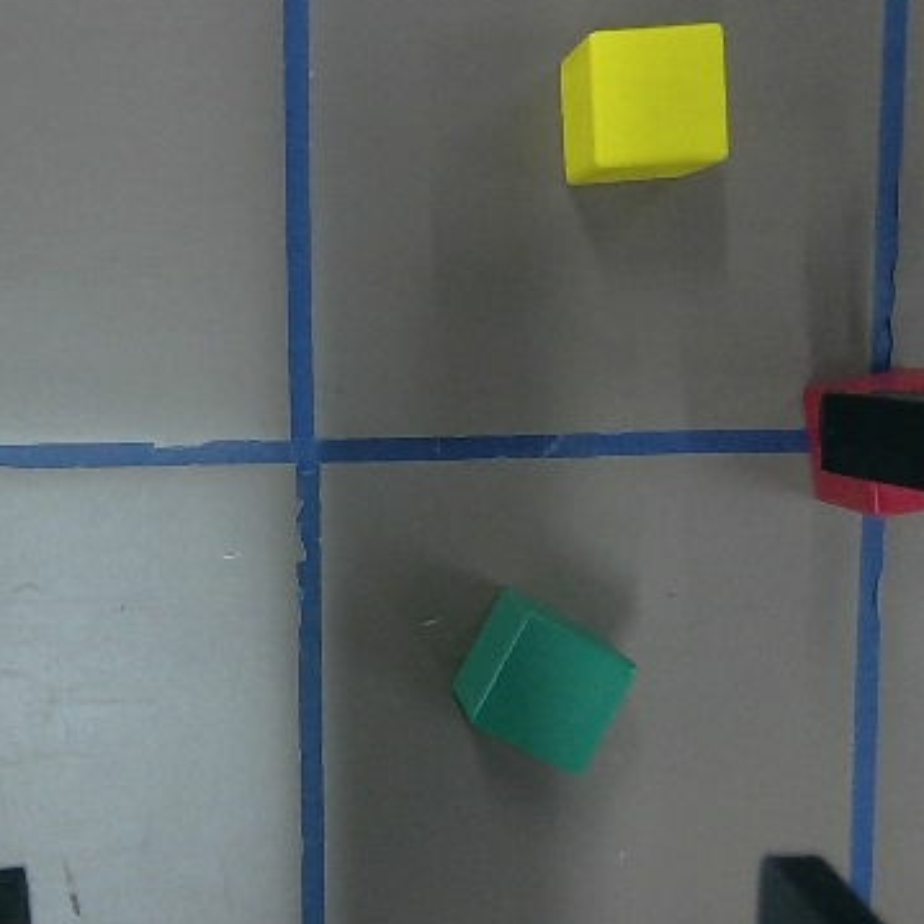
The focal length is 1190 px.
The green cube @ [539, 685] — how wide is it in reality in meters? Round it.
0.06 m
